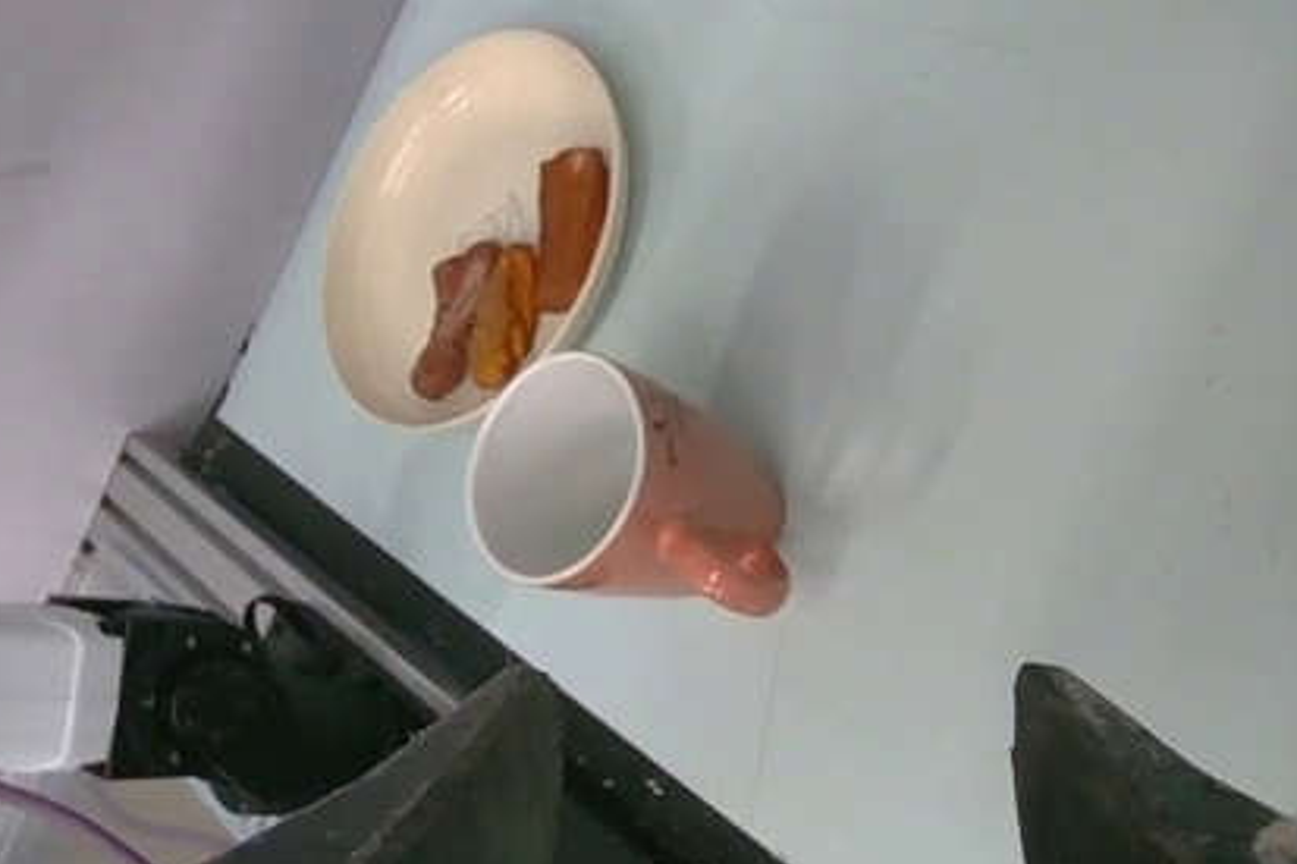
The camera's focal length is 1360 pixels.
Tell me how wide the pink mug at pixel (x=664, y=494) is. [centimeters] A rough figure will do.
Roughly 7 centimeters
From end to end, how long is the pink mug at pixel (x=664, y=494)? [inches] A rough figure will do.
Roughly 5 inches
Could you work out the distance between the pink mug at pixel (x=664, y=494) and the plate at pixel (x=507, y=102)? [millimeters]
Roughly 305 millimeters
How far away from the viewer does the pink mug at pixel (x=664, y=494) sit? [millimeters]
Roughly 447 millimeters
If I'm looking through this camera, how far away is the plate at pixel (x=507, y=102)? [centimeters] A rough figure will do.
Roughly 66 centimeters
